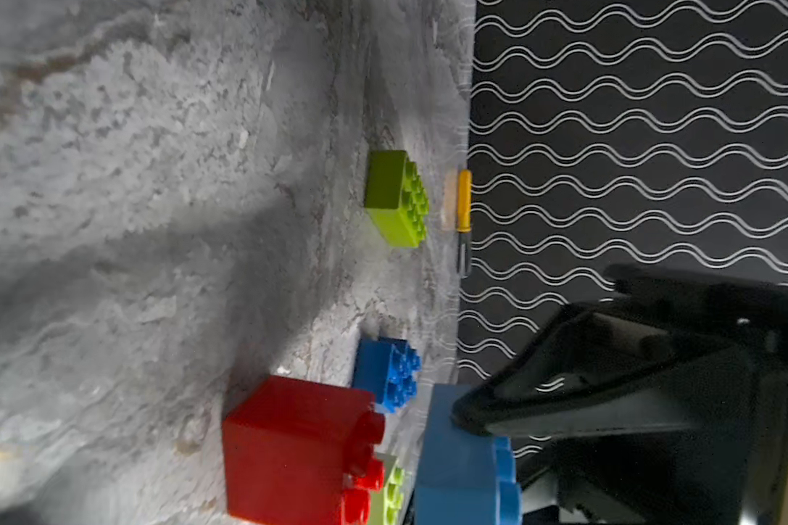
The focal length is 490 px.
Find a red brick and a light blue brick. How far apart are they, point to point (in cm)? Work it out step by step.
Red brick: at (293, 457), depth: about 14.0 cm
Light blue brick: at (457, 512), depth: about 12.8 cm
Difference across the image: about 4.6 cm
Depth difference = 14.0 - 12.8 = 1.2 cm
Total distance = sqrt(difference across the image^2 + depth difference^2) = sqrt(4.6^2 + 1.2^2) = 4.8 cm
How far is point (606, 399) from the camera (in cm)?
15.6
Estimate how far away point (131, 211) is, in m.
0.103
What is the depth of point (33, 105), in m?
0.081
